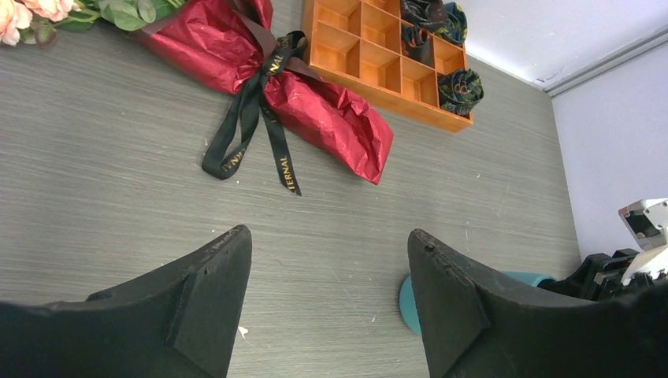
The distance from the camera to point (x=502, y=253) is 66.9 cm.
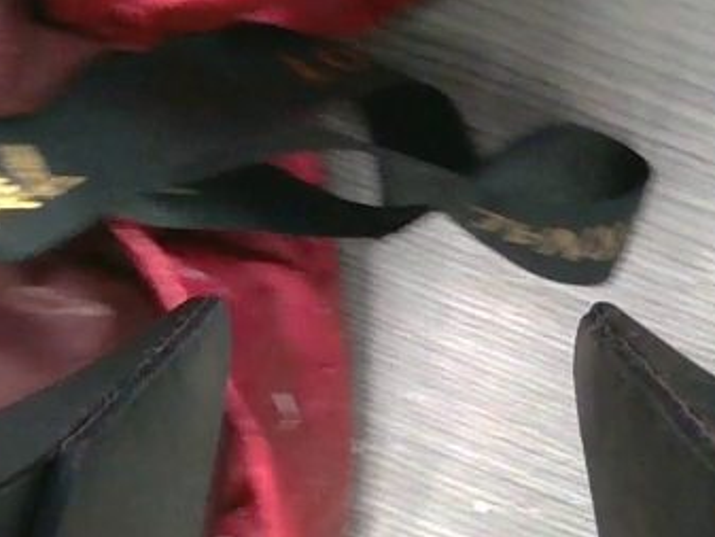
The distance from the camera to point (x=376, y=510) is 24.6 cm.
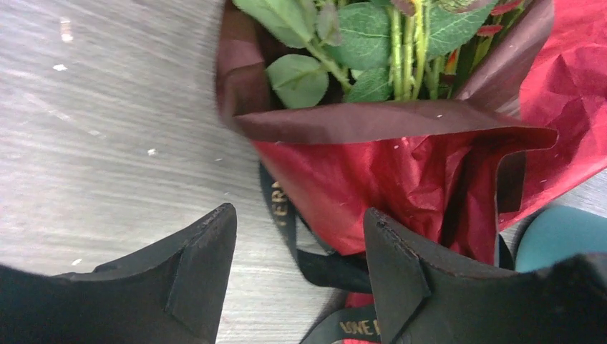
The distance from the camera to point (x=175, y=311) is 7.8 cm.
